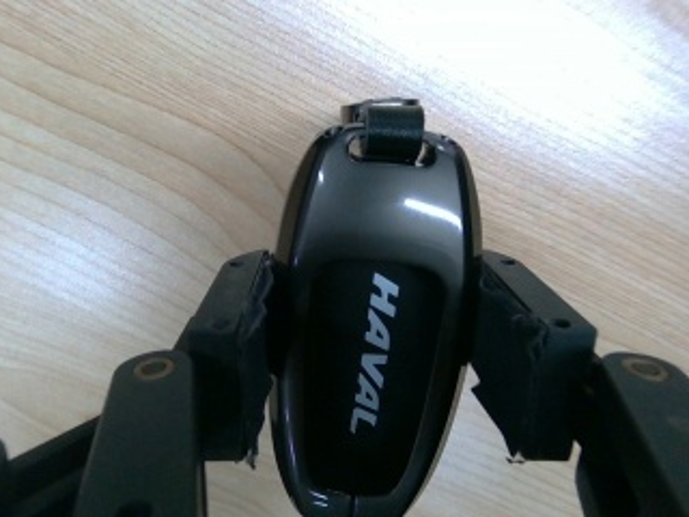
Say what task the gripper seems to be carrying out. Gripping a car key fob
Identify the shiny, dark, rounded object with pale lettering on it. It is a HAVAL car key fob.
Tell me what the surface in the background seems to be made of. It seems to be made of light wood or a wood-look laminate.
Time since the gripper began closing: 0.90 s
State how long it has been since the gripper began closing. 0.90 s
Find the depth of the key fob at (377, 324). (Unit: centimeters) Reply in plain English. The camera is 8.7 centimetres from the key fob at (377, 324).
Let me know the depth of the surface at (364, 184). (Unit: centimeters) Reply in plain English. About 8.6 centimetres.
